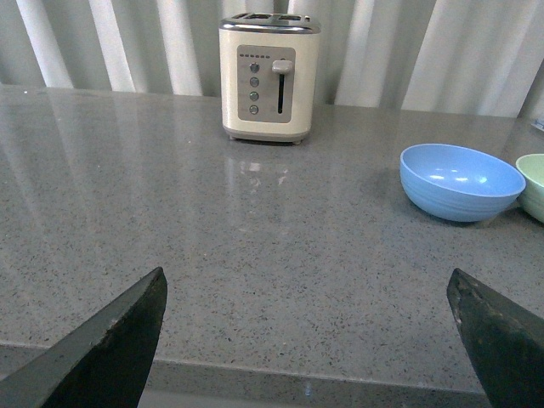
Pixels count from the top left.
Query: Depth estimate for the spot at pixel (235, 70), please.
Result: Roughly 50 cm
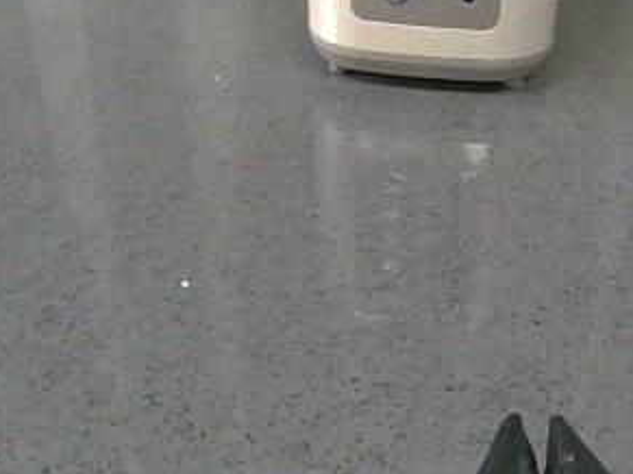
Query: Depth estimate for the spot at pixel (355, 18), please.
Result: Roughly 51 cm
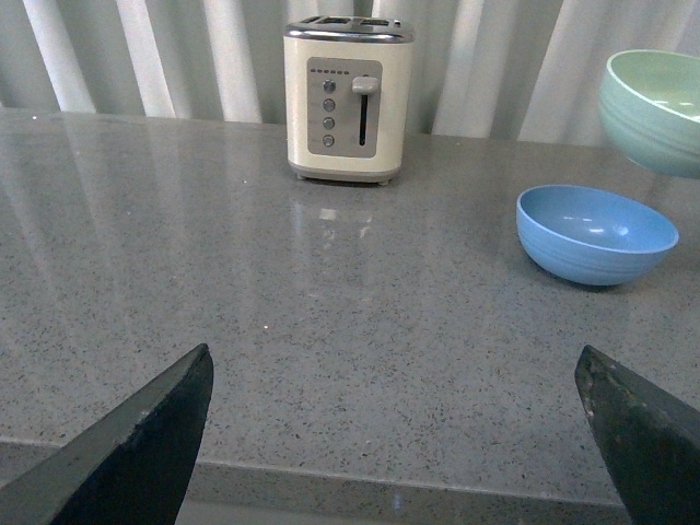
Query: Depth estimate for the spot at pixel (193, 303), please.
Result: Roughly 36 cm
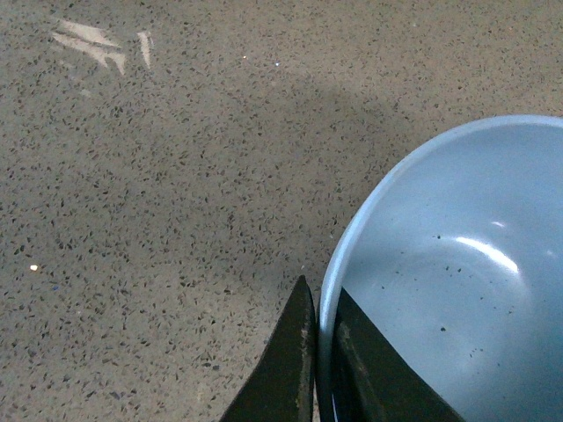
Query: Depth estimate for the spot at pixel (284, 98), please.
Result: Roughly 22 cm
